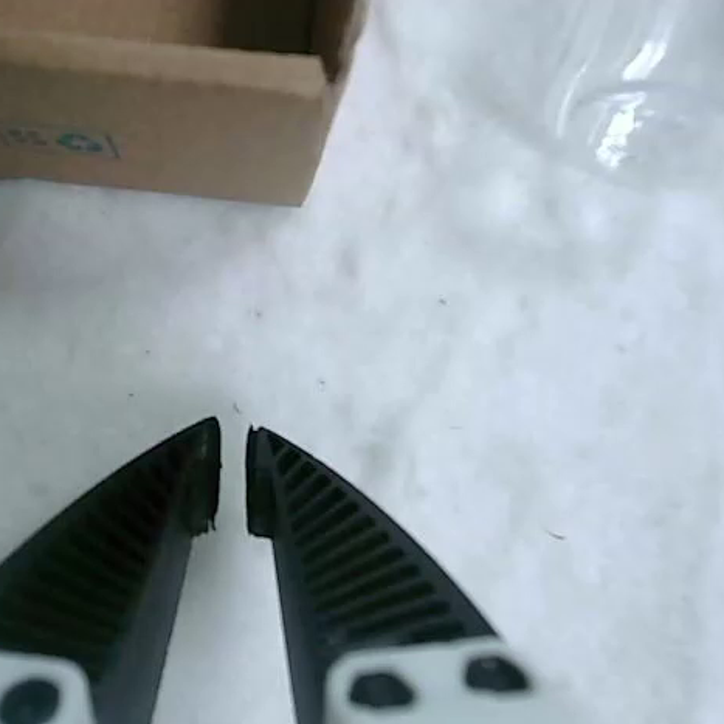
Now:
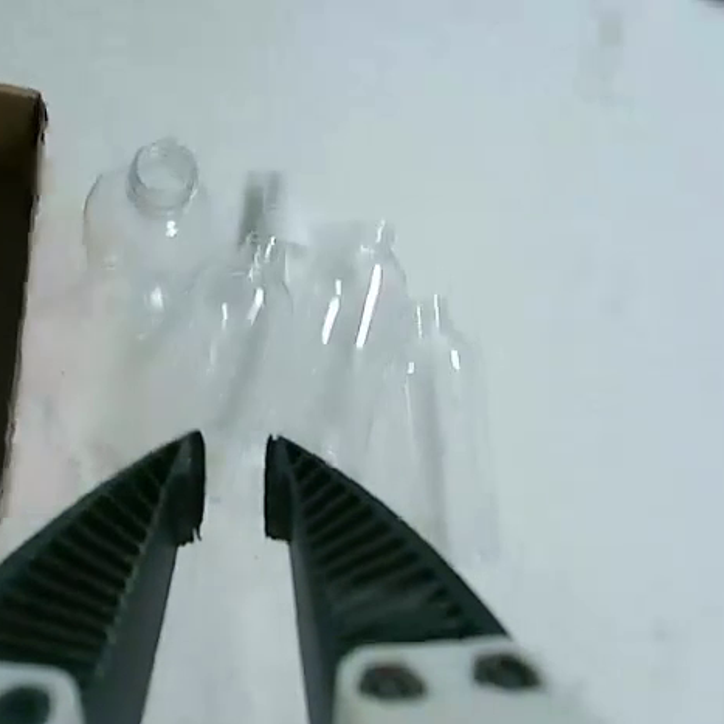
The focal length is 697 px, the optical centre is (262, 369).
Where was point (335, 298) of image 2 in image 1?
out of view
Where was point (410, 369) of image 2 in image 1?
out of view
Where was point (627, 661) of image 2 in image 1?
out of view
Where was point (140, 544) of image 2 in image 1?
on the gripper
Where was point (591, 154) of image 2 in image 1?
out of view
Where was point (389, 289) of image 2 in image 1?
out of view
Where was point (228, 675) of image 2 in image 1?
[704, 528]
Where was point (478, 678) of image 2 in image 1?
on the gripper
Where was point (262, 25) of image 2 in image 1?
out of view
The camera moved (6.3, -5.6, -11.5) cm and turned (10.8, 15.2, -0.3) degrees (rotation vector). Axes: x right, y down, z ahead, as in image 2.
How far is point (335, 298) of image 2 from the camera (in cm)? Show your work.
Same point in image 1: out of view, so can't triangulate
Depth by eye ≈ 33.7 cm
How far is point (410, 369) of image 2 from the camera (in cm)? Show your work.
Same point in image 1: out of view, so can't triangulate
Depth by eye ≈ 33.7 cm
